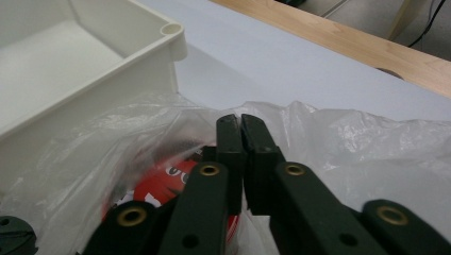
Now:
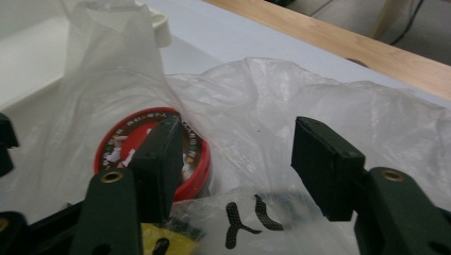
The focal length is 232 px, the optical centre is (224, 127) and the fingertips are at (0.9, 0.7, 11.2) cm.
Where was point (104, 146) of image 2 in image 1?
[114, 187]
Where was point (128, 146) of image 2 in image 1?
[143, 189]
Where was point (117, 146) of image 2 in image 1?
[130, 188]
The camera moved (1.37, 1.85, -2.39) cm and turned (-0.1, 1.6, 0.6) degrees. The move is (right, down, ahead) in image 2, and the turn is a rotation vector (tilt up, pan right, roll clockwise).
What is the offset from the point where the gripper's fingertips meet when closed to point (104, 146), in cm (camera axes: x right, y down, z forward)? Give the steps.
In image 1: (114, 187)
Lens distortion: small
Without the rotation = (114, 187) rotated by (0.1, -1.6, -0.6) degrees = (107, 189)
Parallax in y = 189 - 146 = 43 px
Pixels from centre = 189 - 127 = 62 px
Depth = (focal length * move down - pixels from centre * move ahead) / parallax = (232 * 1.85 - 62 * (-2.39)) / 43 = (429.2 - (-148.18)) / 43 = 577.38 / 43 = 13.4 cm
Right of the camera = (x - centre x) * depth / focal length = (104 - 224) * 13.4 / 232 = -6.9 cm
Down from the camera = (y - centre y) * depth / focal length = (146 - 127) * 13.4 / 232 = 1.1 cm
Offset = (right, down, depth) - fingertips = (-6.9, 1.1, 13.4) - (0.9, 0.7, 11.2) = (-7.8, 0.4, 2.2) cm
Would the fingertips close on that exact spot? no
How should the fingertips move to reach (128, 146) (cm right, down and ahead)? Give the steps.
In image 1: (143, 189)
Lens distortion: small
Without the rotation = (143, 189) rotated by (0.1, -1.6, -0.6) degrees = (136, 190)
Parallax in y = 190 - 146 = 44 px
Pixels from centre = 190 - 127 = 63 px
Depth = (focal length * move down - pixels from centre * move ahead) / parallax = (232 * 1.85 - 63 * (-2.39)) / 44 = (429.2 - (-150.57)) / 44 = 579.77 / 44 = 13.2 cm
Right of the camera = (x - centre x) * depth / focal length = (128 - 224) * 13.2 / 232 = -5.5 cm
Down from the camera = (y - centre y) * depth / focal length = (146 - 127) * 13.2 / 232 = 1.1 cm
Offset = (right, down, depth) - fingertips = (-5.5, 1.1, 13.2) - (0.9, 0.7, 11.2) = (-6.4, 0.4, 2.0) cm
Would the fingertips close on that exact spot? no
